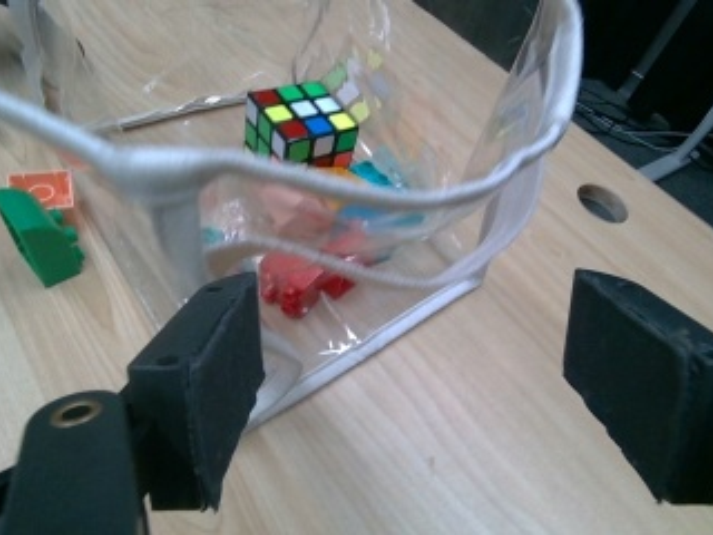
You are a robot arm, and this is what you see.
How far are the surface at (555, 313) and the surface at (433, 295) from each other? Answer in mm. Leave out the unit. Answer: 94
Less than 130 mm from the camera: is that where the surface at (433, 295) is? (yes/no) Answer: no
how far away is the surface at (640, 409) from the camera in this shot
Answer in mm. Leave out the unit. Answer: 73
How far is the surface at (88, 371) from where the picture was taken? Answer in mm. Leave out the unit. Answer: 247
